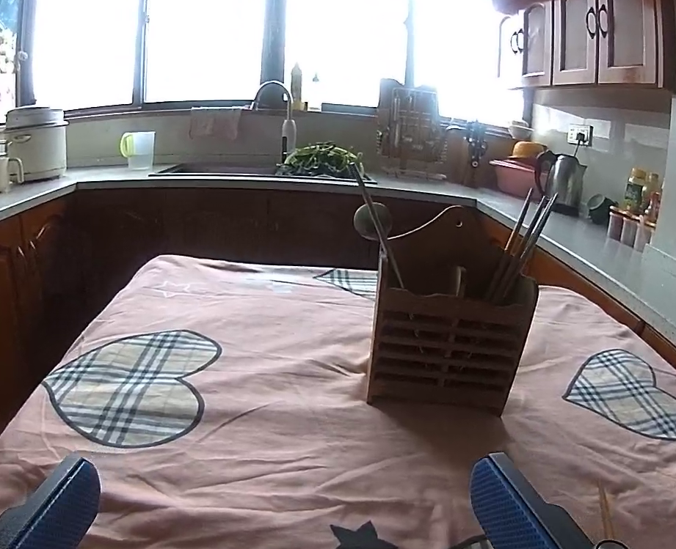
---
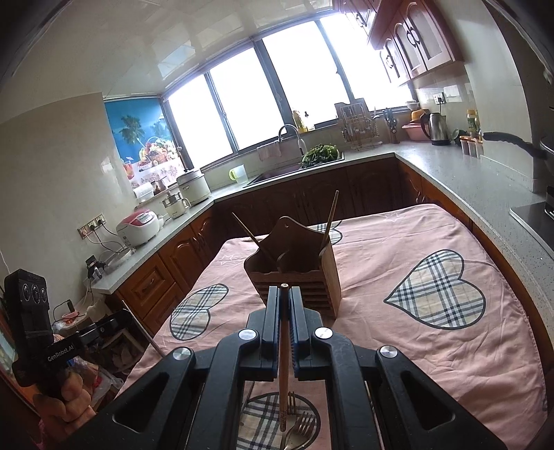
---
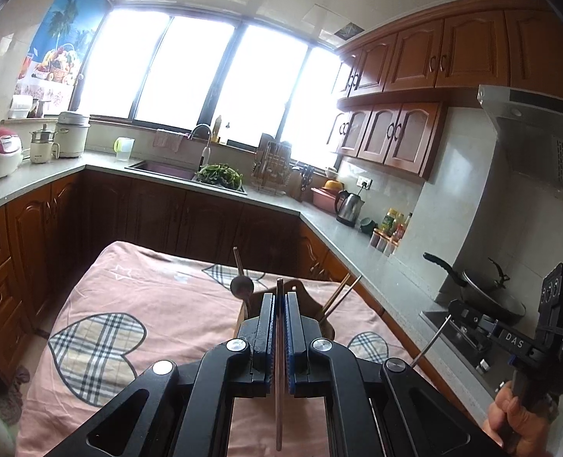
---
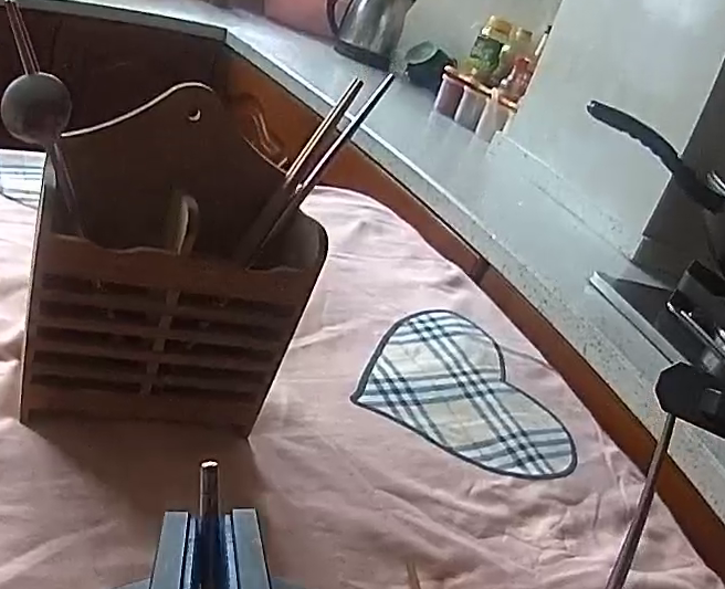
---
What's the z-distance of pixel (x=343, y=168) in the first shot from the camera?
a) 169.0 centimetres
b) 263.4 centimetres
a
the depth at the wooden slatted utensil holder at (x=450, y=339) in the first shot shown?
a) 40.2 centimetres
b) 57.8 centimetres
a
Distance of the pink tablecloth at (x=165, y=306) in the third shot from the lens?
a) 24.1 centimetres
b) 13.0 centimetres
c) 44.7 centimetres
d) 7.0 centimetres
c
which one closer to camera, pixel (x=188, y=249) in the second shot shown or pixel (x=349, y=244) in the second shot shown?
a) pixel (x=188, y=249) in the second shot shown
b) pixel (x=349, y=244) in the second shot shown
b
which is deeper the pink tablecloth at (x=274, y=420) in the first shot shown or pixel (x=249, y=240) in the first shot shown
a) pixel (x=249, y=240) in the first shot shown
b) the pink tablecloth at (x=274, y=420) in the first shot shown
a
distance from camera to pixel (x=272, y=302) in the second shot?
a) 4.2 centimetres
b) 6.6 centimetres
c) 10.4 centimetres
c
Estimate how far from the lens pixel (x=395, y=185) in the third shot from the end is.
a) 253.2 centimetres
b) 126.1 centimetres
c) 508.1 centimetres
b
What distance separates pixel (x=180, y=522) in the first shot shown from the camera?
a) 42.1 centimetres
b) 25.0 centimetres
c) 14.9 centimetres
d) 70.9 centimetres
b
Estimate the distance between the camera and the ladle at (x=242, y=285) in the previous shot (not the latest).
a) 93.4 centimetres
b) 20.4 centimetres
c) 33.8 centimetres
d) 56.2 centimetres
c
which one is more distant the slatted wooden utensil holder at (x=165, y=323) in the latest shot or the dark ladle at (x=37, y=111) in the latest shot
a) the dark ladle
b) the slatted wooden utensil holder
b
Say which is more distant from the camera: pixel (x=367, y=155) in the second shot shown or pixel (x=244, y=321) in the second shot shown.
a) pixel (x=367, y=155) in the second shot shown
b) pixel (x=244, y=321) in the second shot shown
a
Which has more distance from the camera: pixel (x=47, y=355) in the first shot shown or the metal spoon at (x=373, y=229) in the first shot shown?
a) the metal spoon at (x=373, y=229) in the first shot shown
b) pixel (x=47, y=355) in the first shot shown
b
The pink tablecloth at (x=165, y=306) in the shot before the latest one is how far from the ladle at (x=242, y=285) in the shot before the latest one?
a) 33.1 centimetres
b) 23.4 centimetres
b
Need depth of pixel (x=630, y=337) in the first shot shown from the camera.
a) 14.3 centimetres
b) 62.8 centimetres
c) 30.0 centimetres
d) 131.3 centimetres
b
